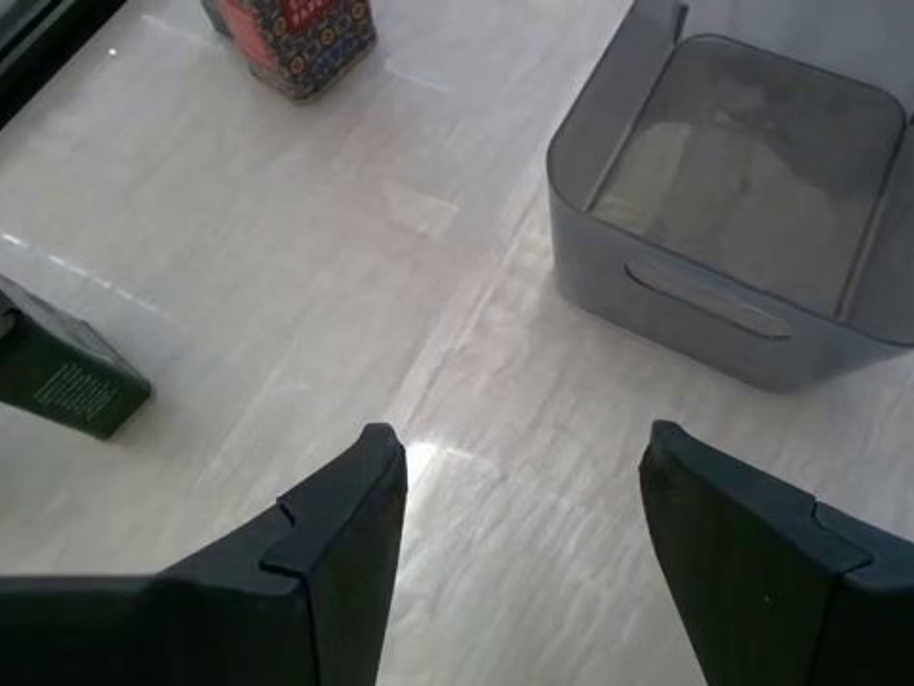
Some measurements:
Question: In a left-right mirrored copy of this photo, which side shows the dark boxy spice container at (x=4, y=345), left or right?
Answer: right

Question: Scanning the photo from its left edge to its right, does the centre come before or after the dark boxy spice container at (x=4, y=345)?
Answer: after

